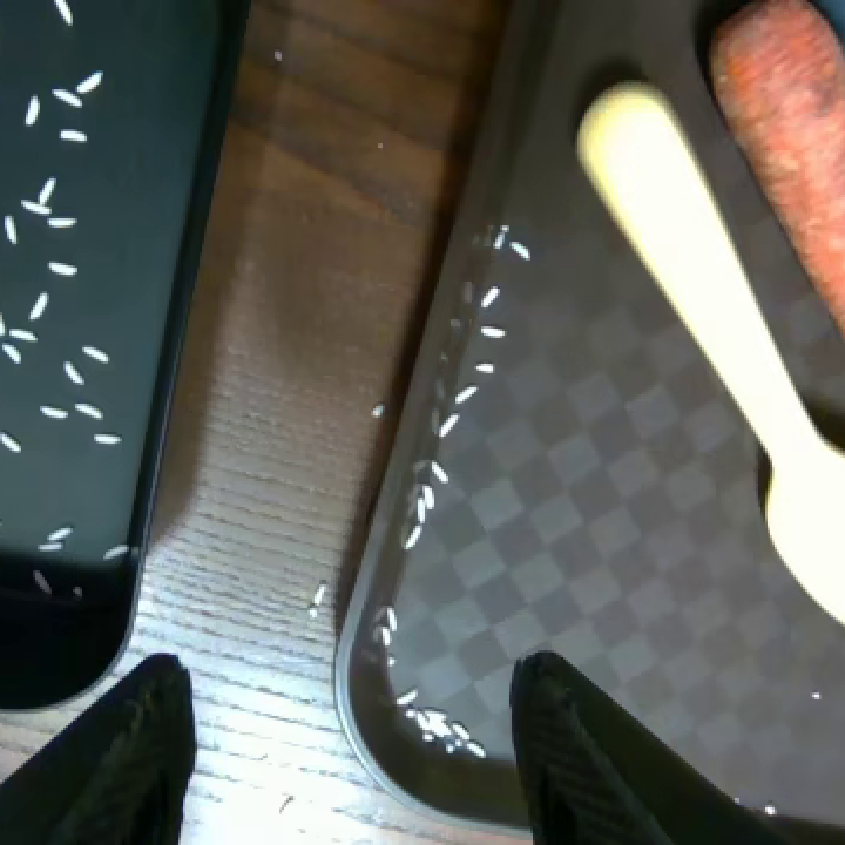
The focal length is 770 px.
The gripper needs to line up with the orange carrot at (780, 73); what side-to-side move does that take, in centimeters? Right by 10.3 cm.
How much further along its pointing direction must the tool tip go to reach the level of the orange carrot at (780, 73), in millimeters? Approx. 126 mm.
